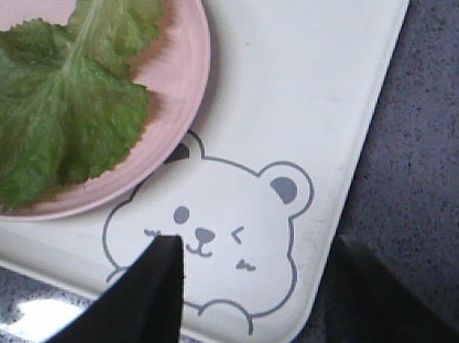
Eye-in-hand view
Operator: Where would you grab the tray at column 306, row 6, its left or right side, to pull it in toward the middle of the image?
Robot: Left
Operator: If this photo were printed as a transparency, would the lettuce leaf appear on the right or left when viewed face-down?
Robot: Right
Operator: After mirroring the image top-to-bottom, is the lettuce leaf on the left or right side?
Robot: Left
